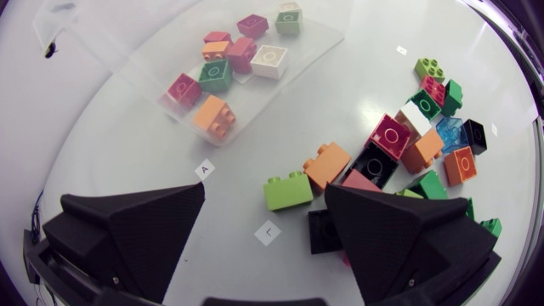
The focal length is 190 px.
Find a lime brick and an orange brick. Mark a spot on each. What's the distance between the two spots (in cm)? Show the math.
Lime brick: pixel (287, 191), depth ≈ 12.6 cm
Orange brick: pixel (327, 163), depth ≈ 12.9 cm
Offset in the image plane ≈ 3.4 cm
Depth offset = 12.9 - 12.6 = 0.3 cm
Distance = √(offset in the image plane² + depth offset²) = √(3.4² + 0.3²) = 3.4 cm
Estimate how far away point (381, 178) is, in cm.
12.6
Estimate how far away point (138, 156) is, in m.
0.20
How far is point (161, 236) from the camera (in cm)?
5.9
